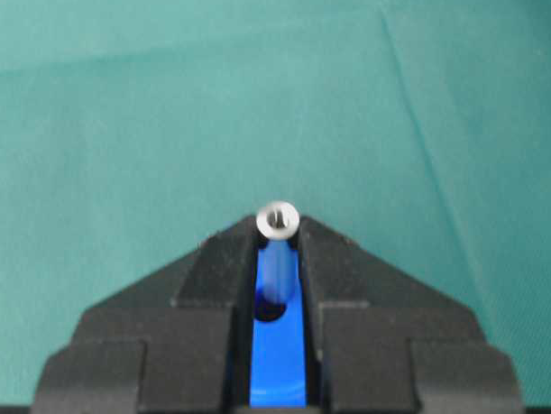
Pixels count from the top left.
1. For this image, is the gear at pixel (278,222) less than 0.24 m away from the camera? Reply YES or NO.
YES
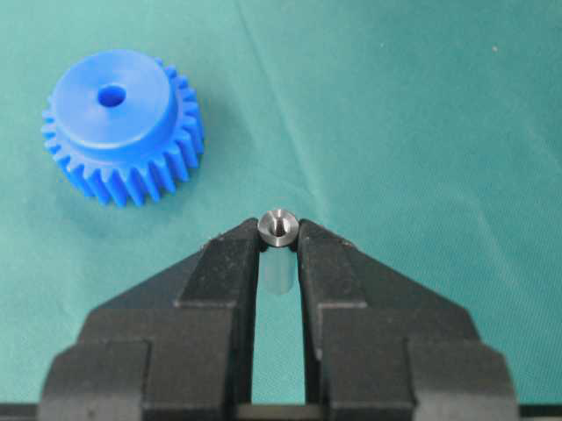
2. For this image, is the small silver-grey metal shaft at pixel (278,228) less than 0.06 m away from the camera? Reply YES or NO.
NO
